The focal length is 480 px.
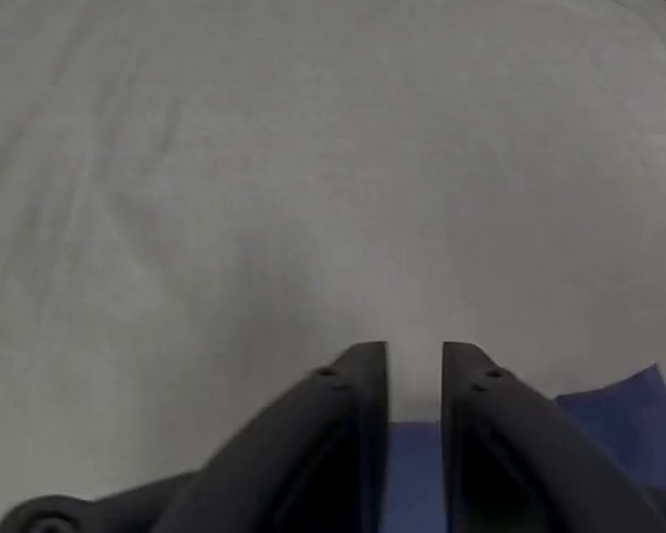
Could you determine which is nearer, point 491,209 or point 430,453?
point 430,453

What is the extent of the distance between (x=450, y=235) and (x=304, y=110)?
0.159 m

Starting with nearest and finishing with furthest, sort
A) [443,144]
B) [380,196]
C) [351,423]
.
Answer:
[351,423], [380,196], [443,144]

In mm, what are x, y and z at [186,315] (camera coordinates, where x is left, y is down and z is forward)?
(82, 30, 262)

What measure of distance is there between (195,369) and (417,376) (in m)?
0.117

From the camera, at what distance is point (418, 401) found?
9.82 inches

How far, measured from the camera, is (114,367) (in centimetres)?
23.8

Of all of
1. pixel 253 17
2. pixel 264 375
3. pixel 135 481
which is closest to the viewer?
pixel 135 481

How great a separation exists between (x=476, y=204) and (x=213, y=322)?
0.659 feet

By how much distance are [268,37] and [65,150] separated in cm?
23.3

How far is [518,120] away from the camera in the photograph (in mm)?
404

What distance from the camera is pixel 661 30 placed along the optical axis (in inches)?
23.70

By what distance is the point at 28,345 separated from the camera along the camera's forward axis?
235 mm

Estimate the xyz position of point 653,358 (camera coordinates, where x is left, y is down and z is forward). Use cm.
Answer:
(-20.9, 7.5, 27.2)

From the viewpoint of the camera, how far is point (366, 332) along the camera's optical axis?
27.1cm

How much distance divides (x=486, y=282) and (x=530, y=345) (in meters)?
0.050

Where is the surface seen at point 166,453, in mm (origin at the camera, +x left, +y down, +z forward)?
(82, 94, 219)

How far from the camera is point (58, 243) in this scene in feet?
0.894

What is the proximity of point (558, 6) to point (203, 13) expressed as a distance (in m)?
0.534

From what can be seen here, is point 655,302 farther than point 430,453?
Yes

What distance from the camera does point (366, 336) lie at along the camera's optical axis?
269mm

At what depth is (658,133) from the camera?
418 millimetres

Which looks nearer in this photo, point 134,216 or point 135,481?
point 135,481
